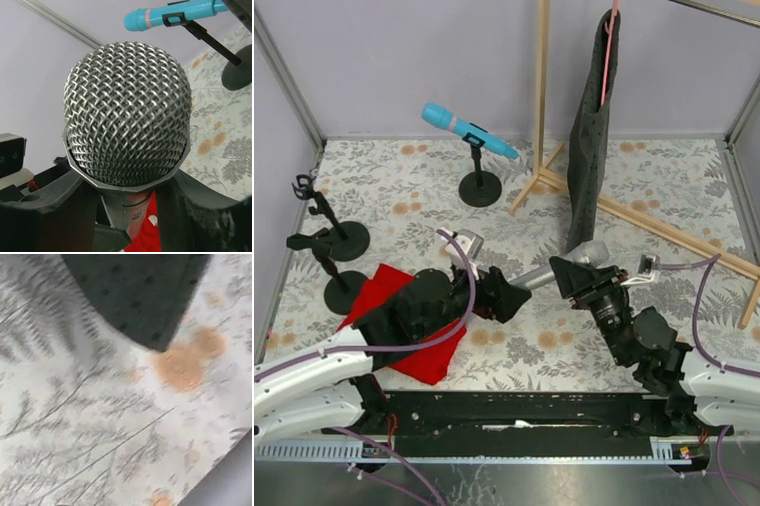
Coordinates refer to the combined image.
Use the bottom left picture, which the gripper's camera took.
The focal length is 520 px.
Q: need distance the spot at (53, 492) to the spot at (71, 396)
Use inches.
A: About 2.8in apart.
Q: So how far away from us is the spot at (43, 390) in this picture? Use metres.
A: 0.366m, roughly.
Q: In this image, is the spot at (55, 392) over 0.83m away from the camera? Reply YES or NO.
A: NO
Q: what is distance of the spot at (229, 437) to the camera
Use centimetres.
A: It's 40.2cm away.
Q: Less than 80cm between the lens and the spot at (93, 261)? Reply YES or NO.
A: YES
